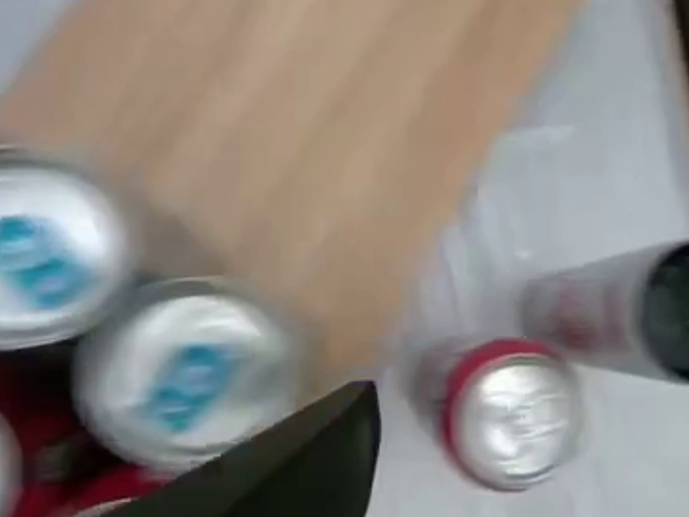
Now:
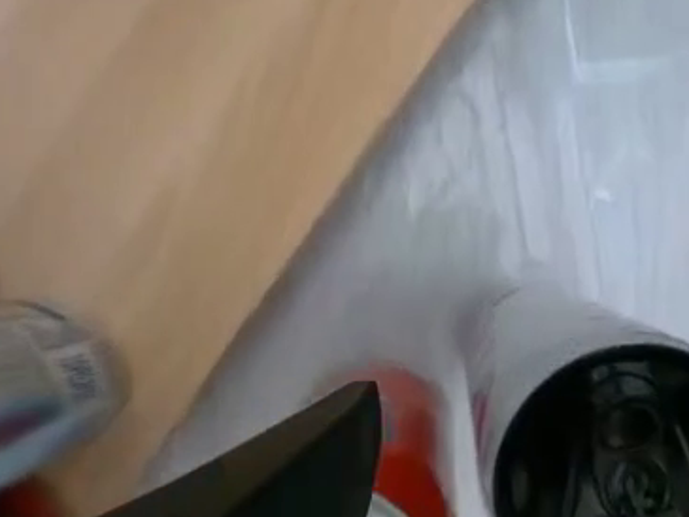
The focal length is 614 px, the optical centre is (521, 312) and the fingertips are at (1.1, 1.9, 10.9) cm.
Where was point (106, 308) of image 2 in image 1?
[308, 297]
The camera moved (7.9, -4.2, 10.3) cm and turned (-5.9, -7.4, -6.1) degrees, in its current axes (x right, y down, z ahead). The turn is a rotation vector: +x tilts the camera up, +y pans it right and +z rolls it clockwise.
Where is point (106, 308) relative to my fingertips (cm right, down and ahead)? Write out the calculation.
Match in image 1: (308, 297)
Lens distortion: small
Without the rotation = (308, 297) rotated by (5.9, 7.4, 6.1) degrees = (398, 217)
Shift in x = 398 - 106 = 292 px
Pixels from centre = 398 - 521 = -123 px
Depth = (focal length · move right - pixels from centre · move ahead) / shift = (614 · 7.9 - (-123) · 10.3) / 292 = (4850.6 - (-1266.9)) / 292 = 6117.5 / 292 = 21.0 cm
Right of the camera = (x - centre x) · depth / focal length = (106 - 521) · 21.0 / 614 = -14.2 cm
Down from the camera = (y - centre y) · depth / focal length = (308 - 312) · 21.0 / 614 = -0.1 cm
From the fingertips = (right, down, depth) - fingertips = (-14.2, -0.1, 21.0) - (1.1, 1.9, 10.9) = (-15.3, -2.0, 10.1) cm
Would the fingertips close on that exact spot? no
